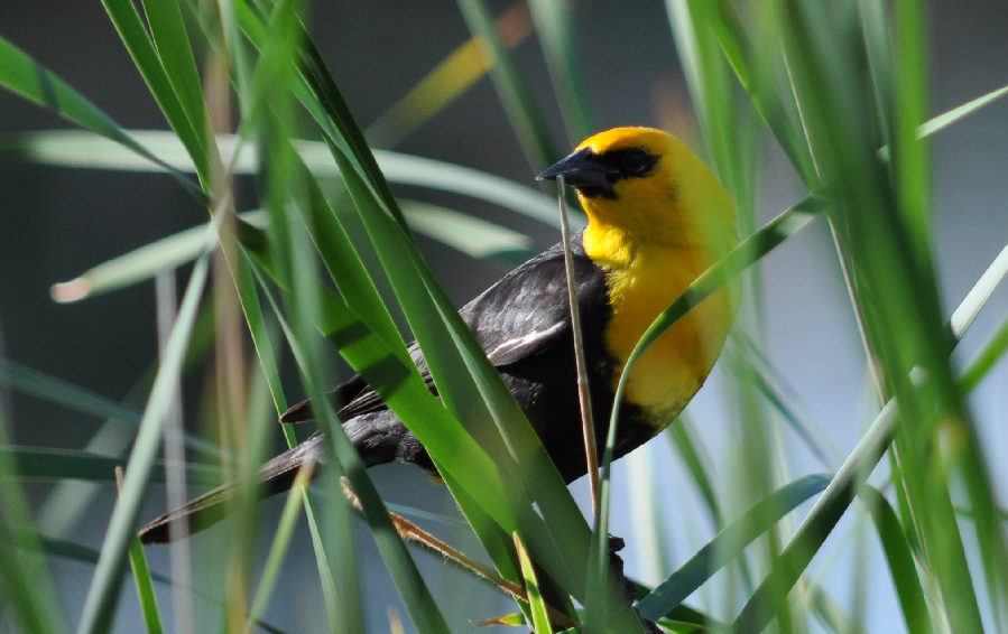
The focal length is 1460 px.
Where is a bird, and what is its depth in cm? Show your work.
Position in the image: (535, 319)
Edges: (145, 539), (732, 207)
Apparent size = √((732 - 145)² + (539 - 207)²) = 674 px
True size ≈ 20.5 cm
Depth = focal length · true size / apparent size = 1460 · 20.5 / 674 = 44.4 cm
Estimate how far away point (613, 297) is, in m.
0.432
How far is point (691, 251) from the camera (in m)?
0.437
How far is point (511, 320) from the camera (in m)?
0.463
